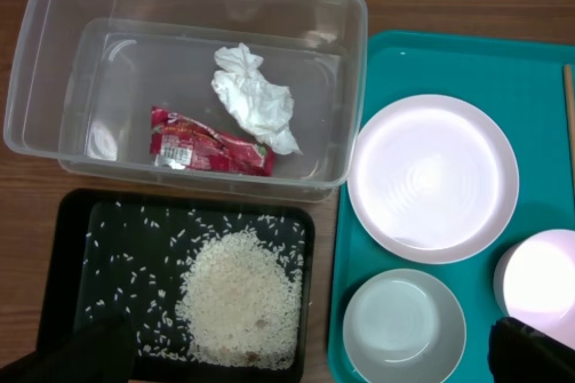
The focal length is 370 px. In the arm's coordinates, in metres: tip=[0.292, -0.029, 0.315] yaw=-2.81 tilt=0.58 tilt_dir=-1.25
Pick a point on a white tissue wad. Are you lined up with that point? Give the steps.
White tissue wad: pixel (256, 101)
Spot straight below the gripper: (310, 268)
Gap right in the image ≈ -0.058 m
Gap up in the image ≈ 0.171 m
Image right, in the arm's axes = (cos(yaw), sin(yaw)) = (cos(-2.81), sin(-2.81)) = (-0.946, -0.326)
Image up, in the arm's axes = (-sin(yaw), cos(yaw)) = (0.326, -0.946)
Move = gap right × image right + gap up × image up = -0.058 × (-0.946, -0.326) + 0.171 × (0.326, -0.946) = (0.111, -0.143) m
Target = tip + move = (0.292, -0.029) + (0.111, -0.143) = (0.403, -0.172) m
Length of the move = √(0.111² + (-0.143)²) = 0.181 m
Lined up (within 0.02 m)? 0.181 ≥ 0.02, so no
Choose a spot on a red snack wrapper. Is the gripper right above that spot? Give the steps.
Red snack wrapper: pixel (190, 146)
Spot straight below the gripper: (310, 268)
Gap right in the image ≈ -0.130 m
Gap up in the image ≈ 0.127 m
Image right, in the arm's axes = (cos(yaw), sin(yaw)) = (cos(-2.81), sin(-2.81)) = (-0.946, -0.326)
Image up, in the arm's axes = (-sin(yaw), cos(yaw)) = (0.326, -0.946)
Move = gap right × image right + gap up × image up = -0.130 × (-0.946, -0.326) + 0.127 × (0.326, -0.946) = (0.164, -0.078) m
Target = tip + move = (0.292, -0.029) + (0.164, -0.078) = (0.456, -0.107) m
Length of the move = √(0.164² + (-0.078)²) = 0.182 m
Lined up (within 0.02 m)? 0.182 ≥ 0.02, so no
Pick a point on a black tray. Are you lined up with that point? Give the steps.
Black tray: pixel (78, 286)
Spot straight below the gripper: (310, 268)
Gap right in the image ≈ -0.258 m
Gap up in the image ≈ -0.024 m
Image right, in the arm's axes = (cos(yaw), sin(yaw)) = (cos(-2.81), sin(-2.81)) = (-0.946, -0.326)
Image up, in the arm's axes = (-sin(yaw), cos(yaw)) = (0.326, -0.946)
Move = gap right × image right + gap up × image up = -0.258 × (-0.946, -0.326) + (-0.024) × (0.326, -0.946) = (0.236, 0.107) m
Target = tip + move = (0.292, -0.029) + (0.236, 0.107) = (0.528, 0.078) m
Length of the move = √(0.236² + 0.107²) = 0.259 m
Lined up (within 0.02 m)? 0.259 ≥ 0.02, so no
